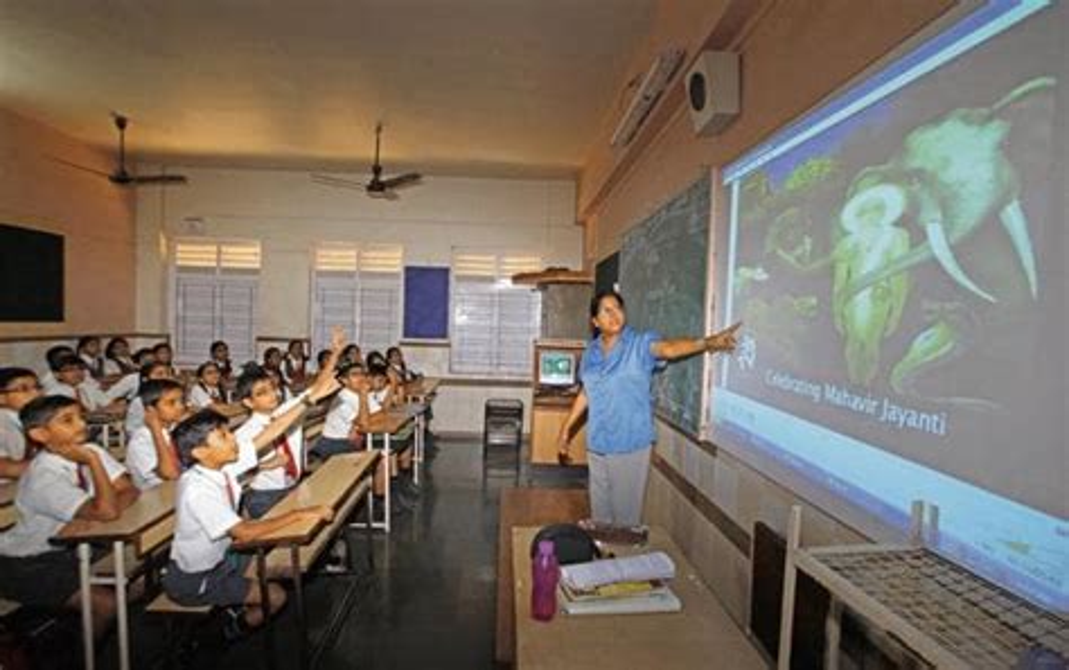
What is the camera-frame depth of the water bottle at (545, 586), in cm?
164.4
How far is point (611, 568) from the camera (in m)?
1.75
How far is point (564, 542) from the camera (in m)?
1.92
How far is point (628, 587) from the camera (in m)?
1.70
